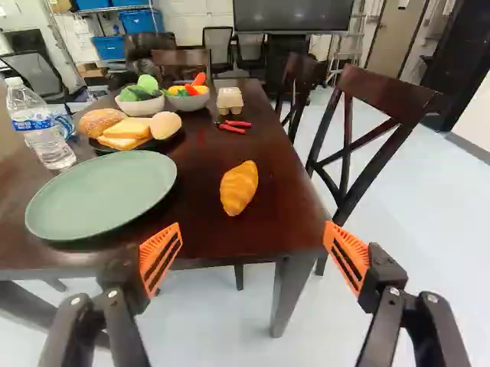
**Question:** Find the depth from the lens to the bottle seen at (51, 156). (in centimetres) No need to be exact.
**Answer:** 38 cm

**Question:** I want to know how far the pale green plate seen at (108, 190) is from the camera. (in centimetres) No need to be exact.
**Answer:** 34 cm

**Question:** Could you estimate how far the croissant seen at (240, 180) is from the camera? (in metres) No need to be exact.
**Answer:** 0.32 m

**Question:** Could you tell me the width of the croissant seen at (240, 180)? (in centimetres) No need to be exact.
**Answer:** 6 cm

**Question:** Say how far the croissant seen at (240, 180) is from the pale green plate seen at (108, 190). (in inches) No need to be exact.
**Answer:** 10 in

